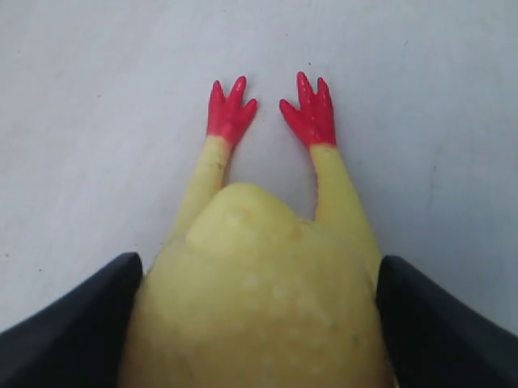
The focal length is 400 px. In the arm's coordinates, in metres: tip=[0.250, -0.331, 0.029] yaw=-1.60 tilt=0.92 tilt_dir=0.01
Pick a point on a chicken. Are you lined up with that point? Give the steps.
Chicken: pixel (254, 298)
Where the gripper would land if lowered vertically: (263, 282)
Gap right in the image: about -0.002 m
Gap up in the image: about -0.011 m
Image right, in the arm's axes = (cos(yaw), sin(yaw)) = (cos(-1.60), sin(-1.60)) = (-0.029, -1.000)
Image up, in the arm's axes = (-sin(yaw), cos(yaw)) = (1.000, -0.029)
Move = gap right * image right + gap up * image up = -0.002 * (-0.029, -1.000) + (-0.011) * (1.000, -0.029) = (-0.011, 0.002) m
New position = tip + move = (0.250, -0.331) + (-0.011, 0.002) = (0.239, -0.329) m
Length of the move = sqrt((-0.011)^2 + 0.002^2) = 0.011 m
Lined up (within 0.02 m)? 0.011 < 0.02, so yes
